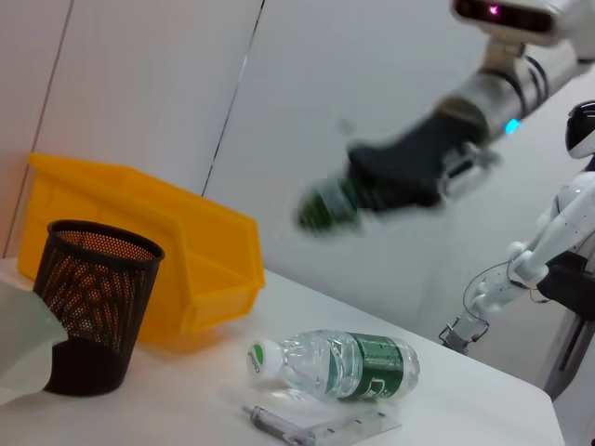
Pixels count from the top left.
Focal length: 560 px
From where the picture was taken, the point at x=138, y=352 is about 48.6 cm away.
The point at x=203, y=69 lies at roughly 81.7 cm from the camera.
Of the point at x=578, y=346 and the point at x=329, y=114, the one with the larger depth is the point at x=578, y=346.
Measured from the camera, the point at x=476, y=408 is 62.6 cm away.
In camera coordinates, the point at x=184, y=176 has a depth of 87.9 cm.
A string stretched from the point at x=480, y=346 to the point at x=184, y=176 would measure 179.8 cm.
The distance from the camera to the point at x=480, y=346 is 231.0 cm.
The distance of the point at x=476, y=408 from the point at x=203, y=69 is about 57.1 cm.
